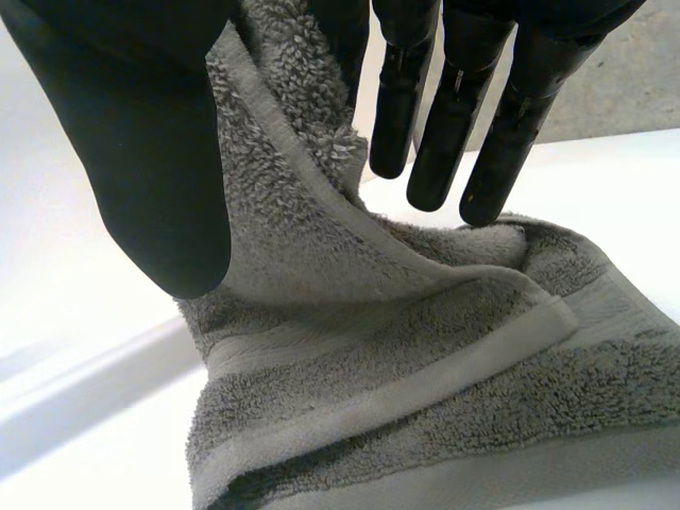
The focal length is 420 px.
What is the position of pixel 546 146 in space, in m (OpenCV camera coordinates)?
(0.325, -0.163, 0.642)

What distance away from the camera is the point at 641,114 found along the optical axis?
56.1cm

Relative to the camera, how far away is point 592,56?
0.577 metres

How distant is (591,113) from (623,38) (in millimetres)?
100

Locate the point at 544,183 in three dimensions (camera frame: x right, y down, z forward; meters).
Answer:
(0.268, -0.088, 0.537)

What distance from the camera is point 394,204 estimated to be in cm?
64.4

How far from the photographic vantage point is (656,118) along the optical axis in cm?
55.0

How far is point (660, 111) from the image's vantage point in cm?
54.4

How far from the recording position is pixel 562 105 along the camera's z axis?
2.076 feet

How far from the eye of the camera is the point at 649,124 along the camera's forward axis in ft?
1.831

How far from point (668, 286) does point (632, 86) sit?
1.180 ft

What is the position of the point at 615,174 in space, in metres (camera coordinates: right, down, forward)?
(0.330, -0.091, 0.490)

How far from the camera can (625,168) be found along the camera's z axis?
1.617 feet

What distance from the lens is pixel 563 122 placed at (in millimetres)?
641

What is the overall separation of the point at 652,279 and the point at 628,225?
0.084m
